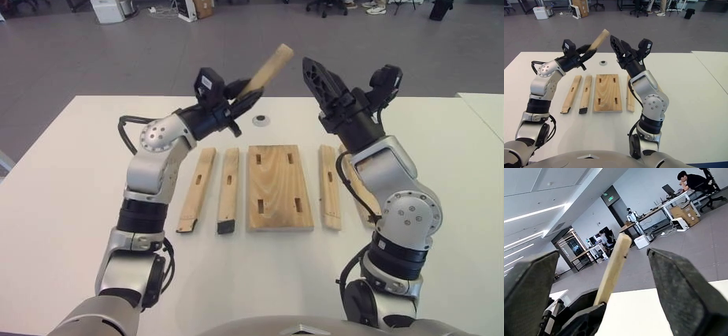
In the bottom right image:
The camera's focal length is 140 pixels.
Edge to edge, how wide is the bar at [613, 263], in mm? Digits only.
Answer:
19
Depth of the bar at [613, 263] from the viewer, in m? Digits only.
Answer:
0.177
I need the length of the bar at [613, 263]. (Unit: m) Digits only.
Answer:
0.099
